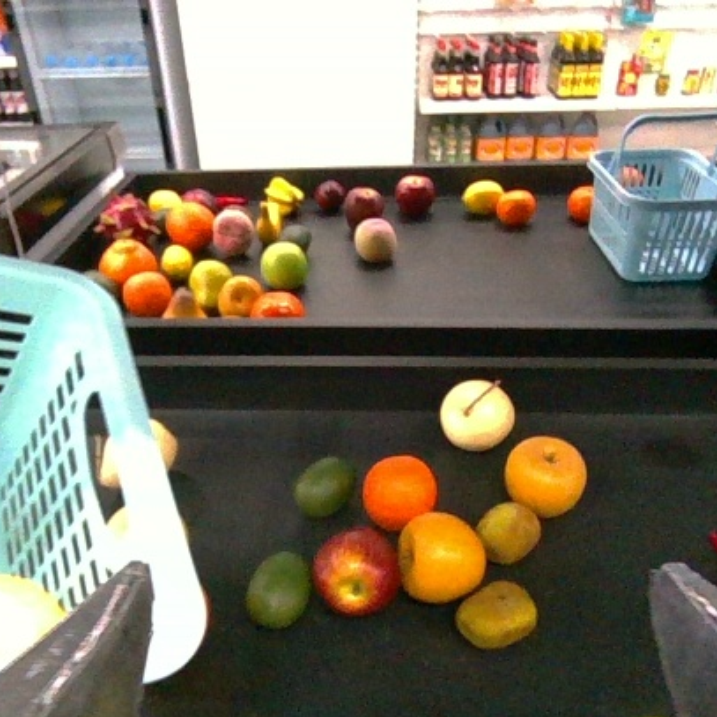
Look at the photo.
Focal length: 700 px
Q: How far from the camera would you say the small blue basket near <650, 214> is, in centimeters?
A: It's 116 cm away.
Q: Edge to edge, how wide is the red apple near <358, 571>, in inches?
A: Approximately 3 in.
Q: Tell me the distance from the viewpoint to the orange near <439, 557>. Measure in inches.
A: Around 26 in.
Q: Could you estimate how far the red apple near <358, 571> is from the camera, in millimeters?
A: That's 654 mm.
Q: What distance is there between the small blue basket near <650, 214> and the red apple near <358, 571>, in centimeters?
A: That's roughly 87 cm.
